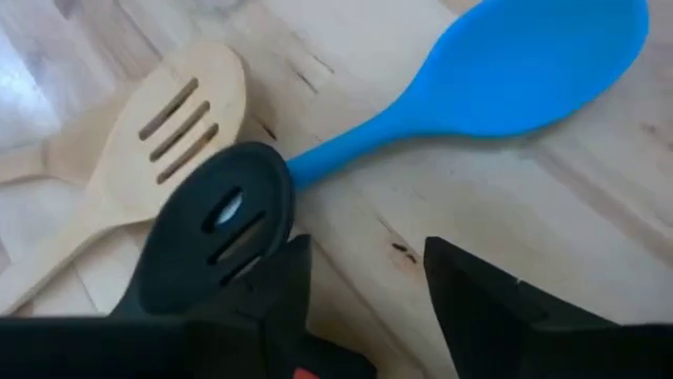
Query: If the wooden slotted turner at (181, 116) were put where the blue spoon at (529, 56) is and the blue spoon at (529, 56) where the wooden slotted turner at (181, 116) is, would the blue spoon at (529, 56) be moving away from the camera?
Result: yes
Query: If the camera faces along -z, as in OpenGL, which would have the smaller z coordinate, the blue spoon at (529, 56) or the wooden slotted turner at (181, 116)?
Result: the wooden slotted turner
Query: Scanning the photo from the right edge inward, does the wooden slotted turner at (181, 116) show up later than the blue spoon at (529, 56)?
Result: yes
